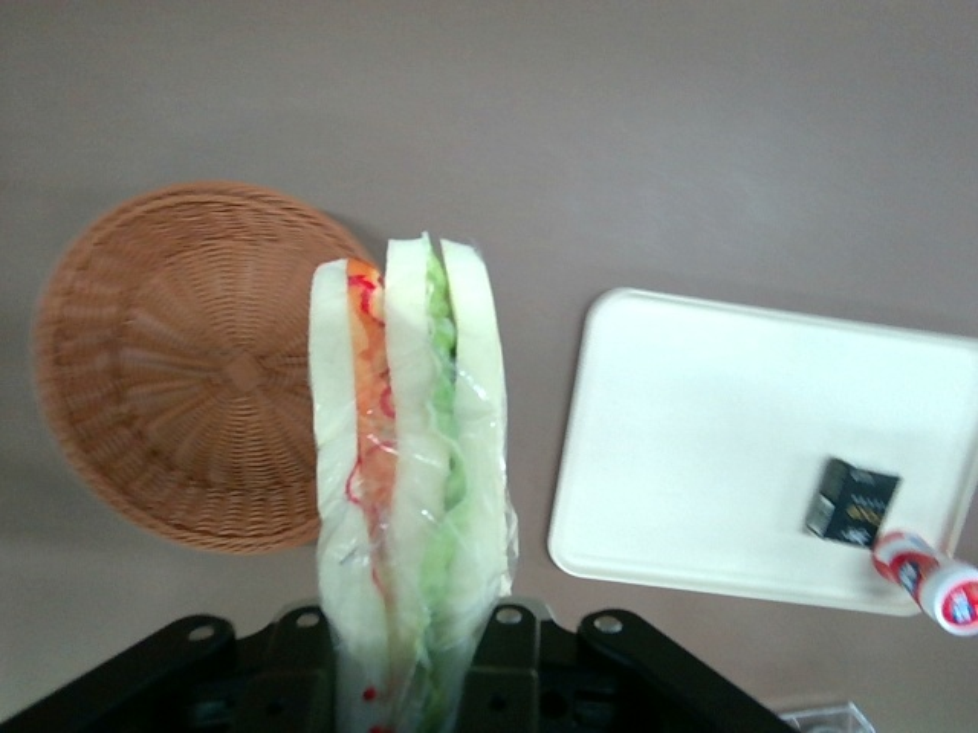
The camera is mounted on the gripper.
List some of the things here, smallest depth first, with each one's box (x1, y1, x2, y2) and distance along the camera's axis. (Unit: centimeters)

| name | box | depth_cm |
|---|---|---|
| red and white bottle | [873, 531, 978, 635] | 48.9 |
| brown wicker basket | [35, 182, 370, 553] | 49.2 |
| small black box | [805, 458, 900, 547] | 51.4 |
| white tray | [549, 290, 978, 615] | 53.3 |

